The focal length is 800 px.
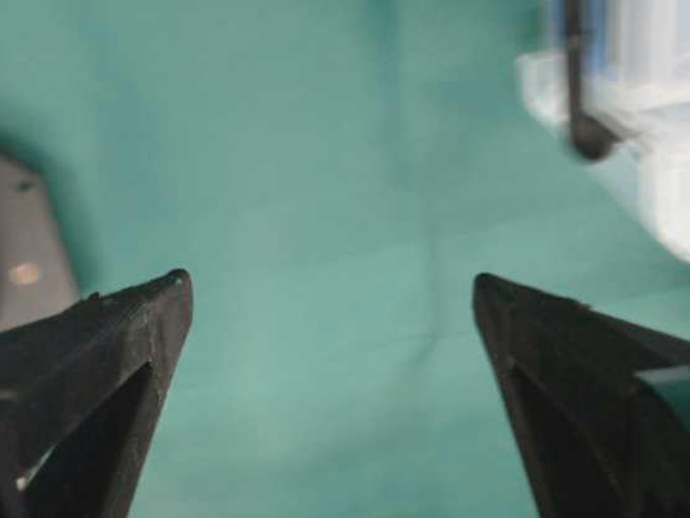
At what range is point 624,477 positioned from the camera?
10.1 cm

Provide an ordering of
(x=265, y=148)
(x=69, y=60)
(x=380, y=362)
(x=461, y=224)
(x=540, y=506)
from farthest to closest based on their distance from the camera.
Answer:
(x=380, y=362)
(x=461, y=224)
(x=265, y=148)
(x=69, y=60)
(x=540, y=506)

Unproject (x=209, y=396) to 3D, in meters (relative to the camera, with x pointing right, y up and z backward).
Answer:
(-0.079, -0.080, -0.461)

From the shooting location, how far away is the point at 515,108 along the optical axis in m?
0.405

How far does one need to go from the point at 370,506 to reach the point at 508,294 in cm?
40.4

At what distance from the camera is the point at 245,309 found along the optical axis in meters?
0.437

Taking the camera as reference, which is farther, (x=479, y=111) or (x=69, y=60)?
(x=479, y=111)

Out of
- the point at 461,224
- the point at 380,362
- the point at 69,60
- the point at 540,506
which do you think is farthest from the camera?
the point at 380,362

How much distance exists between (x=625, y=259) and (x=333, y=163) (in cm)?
18.1

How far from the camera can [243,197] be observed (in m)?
0.406

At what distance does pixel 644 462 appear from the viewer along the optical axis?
0.312ft

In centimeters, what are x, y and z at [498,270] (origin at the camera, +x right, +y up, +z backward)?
(8.6, -0.7, -44.9)

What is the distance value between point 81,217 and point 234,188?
78mm

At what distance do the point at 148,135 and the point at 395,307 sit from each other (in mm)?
165

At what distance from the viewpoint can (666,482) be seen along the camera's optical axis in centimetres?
9.1

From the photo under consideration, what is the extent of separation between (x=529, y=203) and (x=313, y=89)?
134mm

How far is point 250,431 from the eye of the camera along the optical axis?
47.7 cm

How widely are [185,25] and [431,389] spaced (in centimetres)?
25.3

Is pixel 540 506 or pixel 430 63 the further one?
pixel 430 63

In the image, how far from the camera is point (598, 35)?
0.310 m

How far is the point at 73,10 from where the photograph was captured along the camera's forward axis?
353mm

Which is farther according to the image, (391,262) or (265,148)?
(391,262)

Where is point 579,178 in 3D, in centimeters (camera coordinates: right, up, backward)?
(12.5, 4.3, -42.9)
